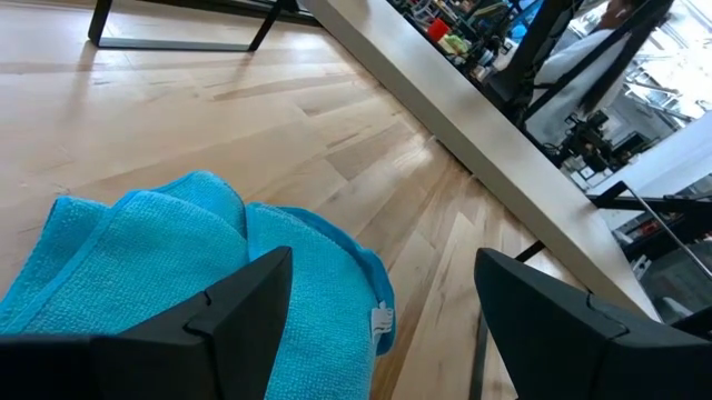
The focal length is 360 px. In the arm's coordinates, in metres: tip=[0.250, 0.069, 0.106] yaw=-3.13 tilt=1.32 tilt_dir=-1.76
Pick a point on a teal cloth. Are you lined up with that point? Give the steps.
Teal cloth: pixel (146, 256)
Spot straight below the gripper: below the image
Gap right in the image ~ -0.064 m
Gap up in the image ~ 0.054 m
Image right, in the arm's axes = (cos(yaw), sin(yaw)) = (cos(-3.13), sin(-3.13)) = (-1.000, -0.012)
Image up, in the arm's axes = (-sin(yaw), cos(yaw)) = (0.012, -1.000)
Move = gap right * image right + gap up * image up = -0.064 * (-1.000, -0.012) + 0.054 * (0.012, -1.000) = (0.065, -0.053) m
New position = tip + move = (0.250, 0.069) + (0.065, -0.053) = (0.315, 0.016) m
Length of the move = sqrt(0.065**2 + (-0.053)**2) = 0.084 m
Lined up (within 0.02 m)? 0.084 >= 0.02, so no
